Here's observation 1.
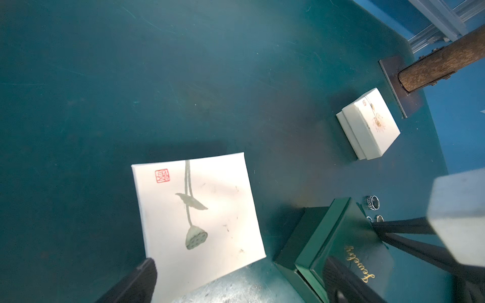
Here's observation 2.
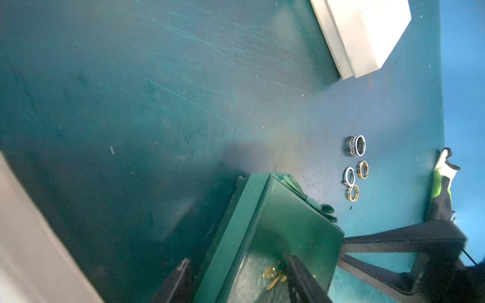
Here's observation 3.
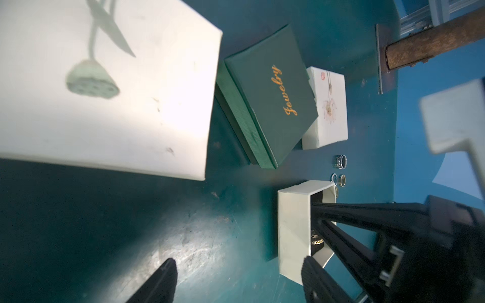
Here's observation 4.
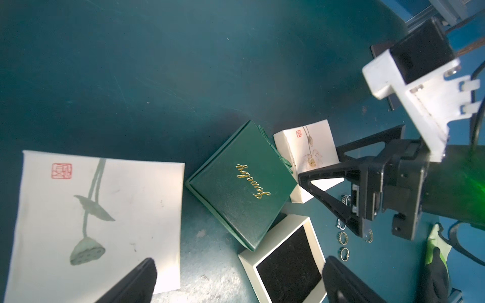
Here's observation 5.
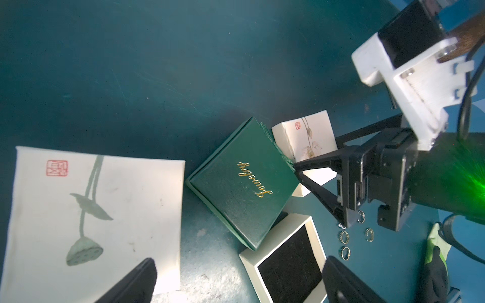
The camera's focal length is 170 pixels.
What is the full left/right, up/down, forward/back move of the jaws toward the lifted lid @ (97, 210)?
8.6 cm to the left, 1.7 cm up and 1.6 cm forward
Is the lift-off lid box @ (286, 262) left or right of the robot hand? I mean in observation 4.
Right
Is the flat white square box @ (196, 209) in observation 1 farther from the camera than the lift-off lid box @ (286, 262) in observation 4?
No
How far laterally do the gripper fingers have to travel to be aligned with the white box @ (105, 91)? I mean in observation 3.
5.6 cm to the left
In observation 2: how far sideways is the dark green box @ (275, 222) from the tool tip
1.9 cm to the right
